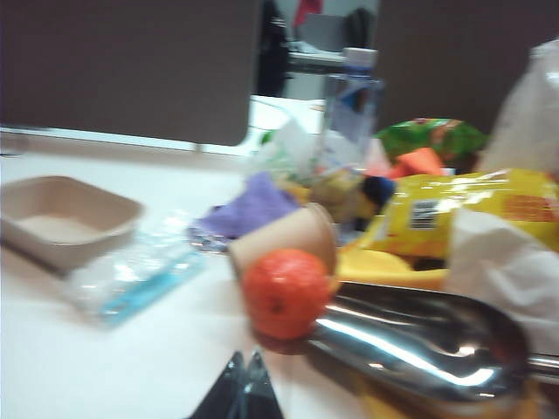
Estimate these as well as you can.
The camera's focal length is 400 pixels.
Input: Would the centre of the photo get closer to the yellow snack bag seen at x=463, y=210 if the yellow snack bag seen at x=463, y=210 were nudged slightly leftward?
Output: yes
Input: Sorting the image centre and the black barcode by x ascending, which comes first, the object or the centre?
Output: the centre
